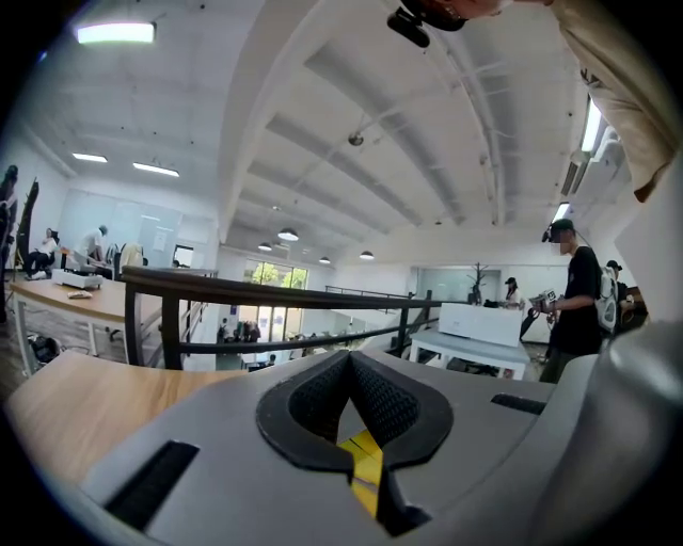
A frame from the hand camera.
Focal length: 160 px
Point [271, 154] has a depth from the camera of 2.90 m.
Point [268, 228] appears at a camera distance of 5.97 m.
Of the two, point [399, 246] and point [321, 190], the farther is point [399, 246].
